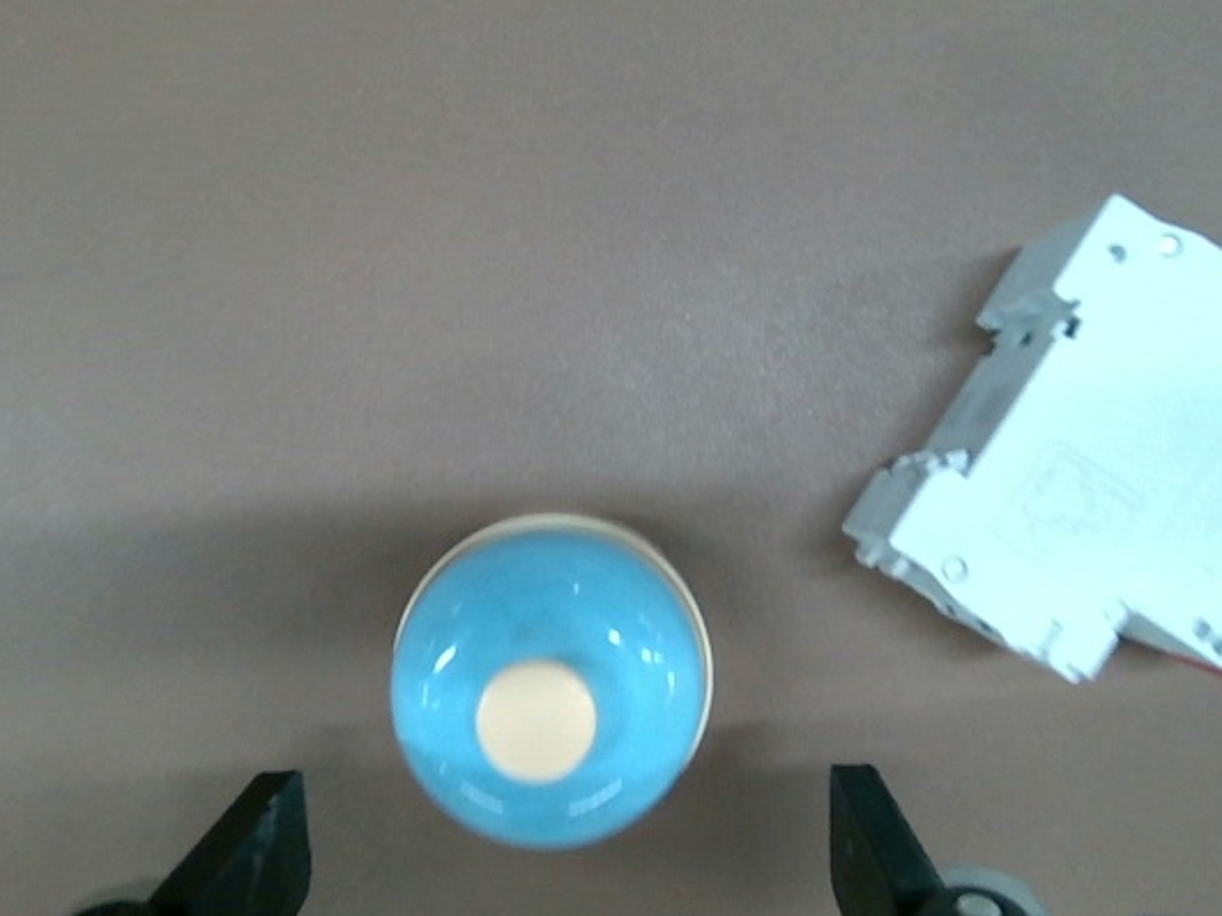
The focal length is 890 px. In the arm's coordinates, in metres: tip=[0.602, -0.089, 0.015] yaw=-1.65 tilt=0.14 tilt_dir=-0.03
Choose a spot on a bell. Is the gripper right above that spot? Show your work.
Bell: at (551, 684)
Where the gripper would land: (567, 785)
Offset right in the image ≈ -0.001 m
Offset up in the image ≈ 0.023 m
Image right, in the arm's axes = (cos(yaw), sin(yaw)) = (cos(-1.65), sin(-1.65)) = (-0.079, -0.997)
Image up, in the arm's axes = (-sin(yaw), cos(yaw)) = (0.997, -0.079)
Move = offset right * image right + offset up * image up = -0.001 * (-0.079, -0.997) + 0.023 * (0.997, -0.079) = (0.023, -0.001) m
Goal = tip + move = (0.602, -0.089) + (0.023, -0.001) = (0.625, -0.090) m
Length of the move = sqrt(0.023^2 + (-0.001)^2) = 0.023 m
Lined up (within 0.02 m)? 0.023 >= 0.02, so no
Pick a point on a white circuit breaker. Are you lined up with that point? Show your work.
White circuit breaker: at (1103, 470)
Where the gripper would land: (567, 785)
Offset right in the image ≈ 0.094 m
Offset up in the image ≈ 0.057 m
Image right, in the arm's axes = (cos(yaw), sin(yaw)) = (cos(-1.65), sin(-1.65)) = (-0.079, -0.997)
Image up, in the arm's axes = (-sin(yaw), cos(yaw)) = (0.997, -0.079)
Move = offset right * image right + offset up * image up = 0.094 * (-0.079, -0.997) + 0.057 * (0.997, -0.079) = (0.049, -0.098) m
Goal = tip + move = (0.602, -0.089) + (0.049, -0.098) = (0.651, -0.187) m
Length of the move = sqrt(0.049^2 + (-0.098)^2) = 0.110 m
Lined up (within 0.02 m)? 0.110 >= 0.02, so no
